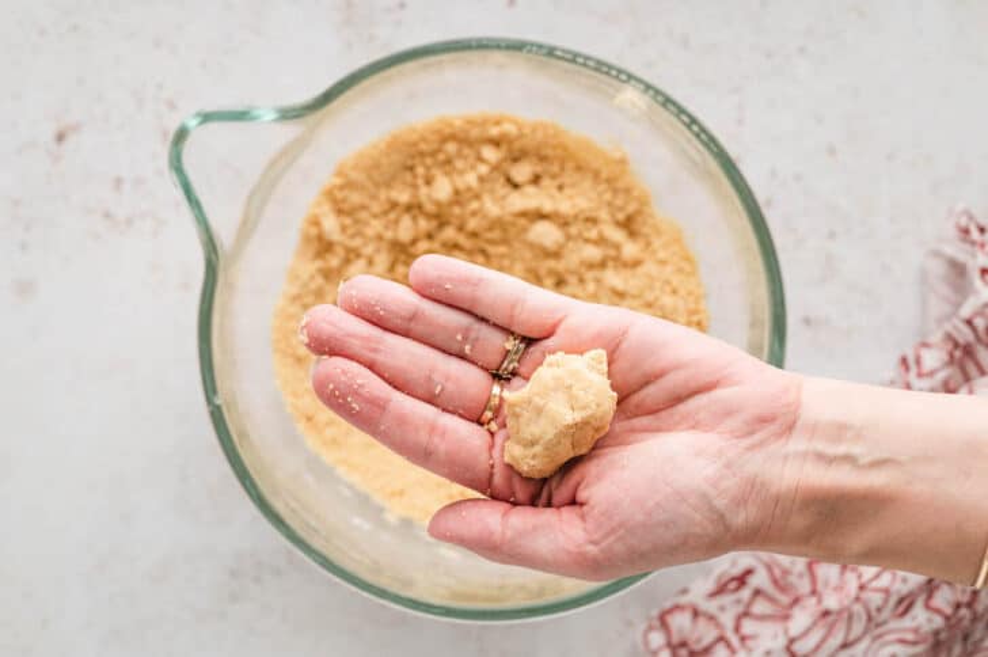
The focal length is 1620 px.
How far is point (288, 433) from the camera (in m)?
0.649
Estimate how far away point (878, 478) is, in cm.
54.8
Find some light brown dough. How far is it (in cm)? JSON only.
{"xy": [483, 224], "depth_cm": 64.2}
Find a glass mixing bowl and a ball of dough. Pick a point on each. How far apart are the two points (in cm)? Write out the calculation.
Glass mixing bowl: pixel (262, 239), depth ~ 64.0 cm
Ball of dough: pixel (559, 413), depth ~ 54.6 cm
Difference across the image ~ 13.1 cm
Depth difference = 64.0 - 54.6 = 9.4 cm
Total distance = sqrt(difference across the image**2 + depth difference**2) = sqrt(13.1**2 + 9.4**2) = 16.1 cm
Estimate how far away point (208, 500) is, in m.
0.646
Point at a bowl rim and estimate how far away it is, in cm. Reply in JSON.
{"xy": [331, 97], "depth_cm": 60.7}
